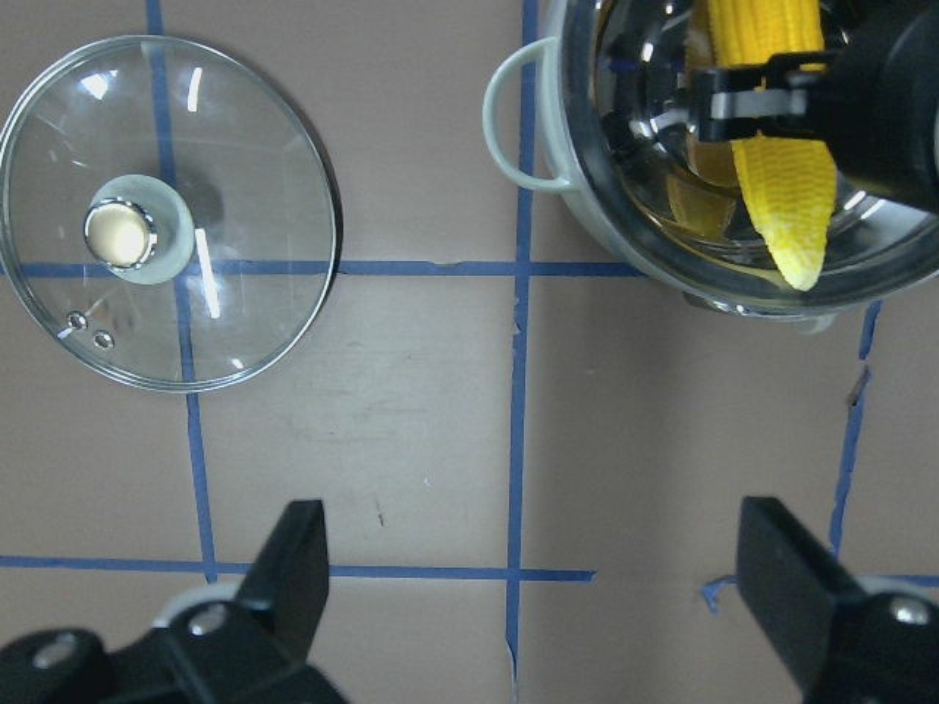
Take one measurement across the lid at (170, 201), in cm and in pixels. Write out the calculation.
Actual span ≈ 24.0 cm
Edge pixels: (170, 38), (170, 390)
Apparent span = 390 - 38 = 352 px
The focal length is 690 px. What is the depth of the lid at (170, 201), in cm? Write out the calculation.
Distance = focal length * actual span / apparent span = 690 * 24.0 / 352 = 47.0 cm
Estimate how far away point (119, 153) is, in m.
0.460
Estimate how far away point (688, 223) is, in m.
0.412
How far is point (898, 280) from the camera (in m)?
0.332
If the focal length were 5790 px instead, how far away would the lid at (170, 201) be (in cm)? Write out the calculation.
Distance = focal length * actual span / apparent span = 5790 * 24.0 / 352 = 394.8 cm
